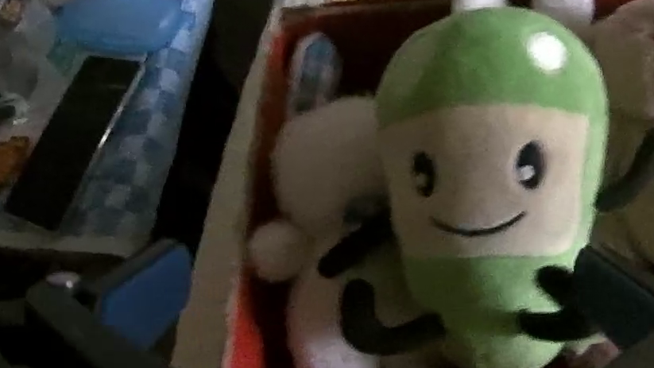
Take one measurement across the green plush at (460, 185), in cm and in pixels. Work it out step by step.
True size: about 6.9 cm
Endpoints: (385, 174), (594, 207)
Apparent size = sqrt((594 - 385)^2 + (207 - 174)^2) = 212 px
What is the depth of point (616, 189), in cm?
19.0
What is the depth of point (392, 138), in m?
0.188
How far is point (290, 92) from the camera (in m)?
0.275
